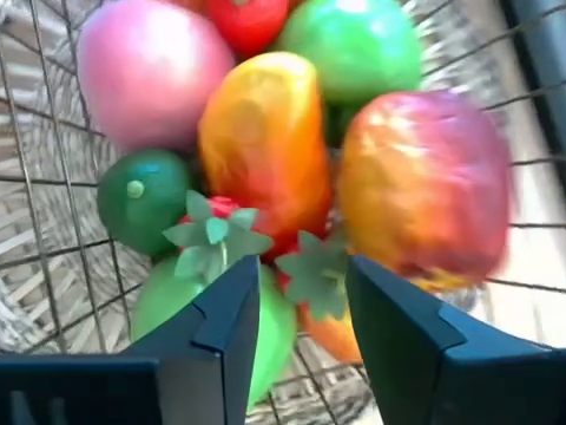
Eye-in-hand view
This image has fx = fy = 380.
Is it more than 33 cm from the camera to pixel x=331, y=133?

No

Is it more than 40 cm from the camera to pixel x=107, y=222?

No

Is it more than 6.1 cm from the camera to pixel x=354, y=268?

Yes

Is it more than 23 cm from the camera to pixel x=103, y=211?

No

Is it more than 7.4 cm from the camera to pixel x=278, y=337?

Yes

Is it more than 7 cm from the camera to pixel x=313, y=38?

Yes

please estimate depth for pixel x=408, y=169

14.8 cm

